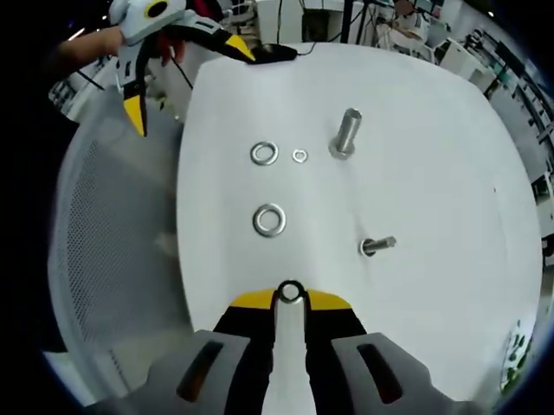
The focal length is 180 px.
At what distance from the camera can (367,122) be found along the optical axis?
23.3 cm

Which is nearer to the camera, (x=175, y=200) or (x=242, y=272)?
(x=242, y=272)

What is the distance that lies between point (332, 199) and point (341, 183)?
0.076 ft

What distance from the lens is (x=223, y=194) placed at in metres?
0.212

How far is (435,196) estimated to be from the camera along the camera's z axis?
0.639 feet

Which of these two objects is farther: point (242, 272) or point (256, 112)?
point (256, 112)

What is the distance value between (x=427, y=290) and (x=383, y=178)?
0.520 ft

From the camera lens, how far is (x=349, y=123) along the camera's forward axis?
160 mm

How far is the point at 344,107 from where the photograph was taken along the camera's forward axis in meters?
0.242

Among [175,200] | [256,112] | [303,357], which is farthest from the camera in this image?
[256,112]

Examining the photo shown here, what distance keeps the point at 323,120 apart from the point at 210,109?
0.609 feet

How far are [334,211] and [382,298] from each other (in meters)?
0.116

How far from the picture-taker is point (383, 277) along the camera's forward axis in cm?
17.3

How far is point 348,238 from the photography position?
189 millimetres

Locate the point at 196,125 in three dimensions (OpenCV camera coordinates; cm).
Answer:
(-14.1, -13.9, 25.0)

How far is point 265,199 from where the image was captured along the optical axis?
0.207 m

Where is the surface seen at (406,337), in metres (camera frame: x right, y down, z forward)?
(0.153, 0.156, 0.148)
